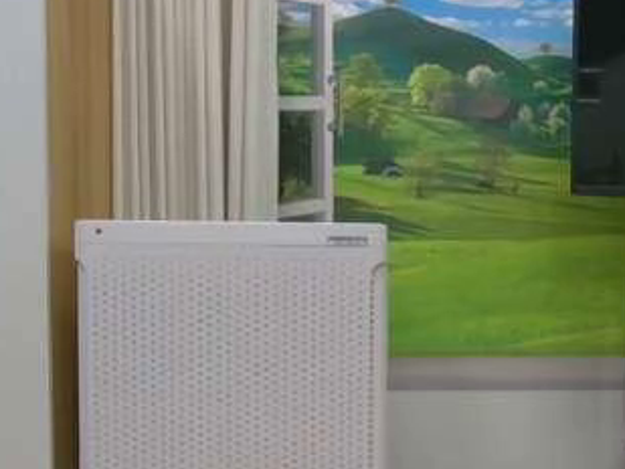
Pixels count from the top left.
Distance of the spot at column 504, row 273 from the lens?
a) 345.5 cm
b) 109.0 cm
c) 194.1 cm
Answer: c) 194.1 cm
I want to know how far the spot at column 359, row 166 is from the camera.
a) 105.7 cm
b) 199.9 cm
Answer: b) 199.9 cm
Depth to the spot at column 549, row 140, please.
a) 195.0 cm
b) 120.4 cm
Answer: a) 195.0 cm
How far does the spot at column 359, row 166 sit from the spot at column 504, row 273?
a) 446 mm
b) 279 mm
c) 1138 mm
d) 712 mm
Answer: a) 446 mm
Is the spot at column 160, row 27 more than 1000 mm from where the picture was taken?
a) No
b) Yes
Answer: b) Yes
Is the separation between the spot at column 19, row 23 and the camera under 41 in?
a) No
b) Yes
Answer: a) No
